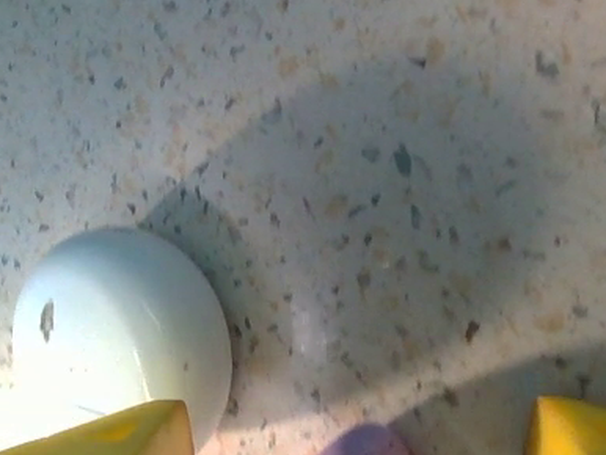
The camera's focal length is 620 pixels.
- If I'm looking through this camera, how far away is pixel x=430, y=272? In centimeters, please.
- ~9.9 cm
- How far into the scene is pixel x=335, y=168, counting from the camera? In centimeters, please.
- ~10.7 cm
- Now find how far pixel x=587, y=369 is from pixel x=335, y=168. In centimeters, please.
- ~5.1 cm
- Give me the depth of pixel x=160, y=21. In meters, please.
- ~0.125 m
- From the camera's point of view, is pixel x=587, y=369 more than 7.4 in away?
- no
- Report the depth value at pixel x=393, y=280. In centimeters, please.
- ~10.3 cm
